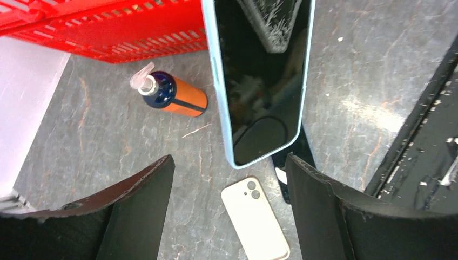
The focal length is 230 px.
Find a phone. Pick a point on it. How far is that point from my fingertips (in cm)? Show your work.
Where the fingertips would meet: pixel (229, 159), depth ≈ 14.9 cm
Phone: pixel (261, 236), depth ≈ 41.8 cm
Forward = object depth - fingertip depth = 41.8 - 14.9 = 26.9 cm
Right of the fingertips ≈ 5.4 cm
Down from the fingertips ≈ 17.3 cm
Distance = sqrt(forward^2 + right^2 + down^2) = sqrt(26.9^2 + 5.4^2 + 17.3^2) = 32.4 cm
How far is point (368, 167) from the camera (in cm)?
38.1
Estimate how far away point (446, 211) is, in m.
0.346
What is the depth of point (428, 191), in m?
0.355
